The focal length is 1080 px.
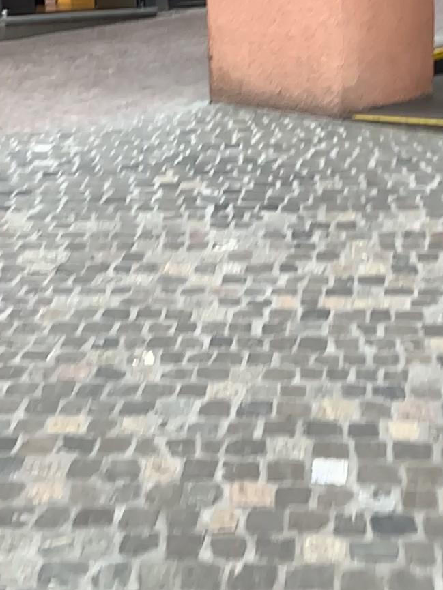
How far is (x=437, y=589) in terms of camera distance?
222 centimetres

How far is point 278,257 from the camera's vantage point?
3.91 meters

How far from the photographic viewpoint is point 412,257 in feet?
12.7

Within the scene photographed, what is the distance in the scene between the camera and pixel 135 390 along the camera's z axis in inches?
120

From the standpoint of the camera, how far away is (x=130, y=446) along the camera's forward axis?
9.14 feet

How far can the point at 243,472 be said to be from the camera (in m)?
2.65

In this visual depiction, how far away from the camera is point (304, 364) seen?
314cm

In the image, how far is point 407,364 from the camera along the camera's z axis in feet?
10.2
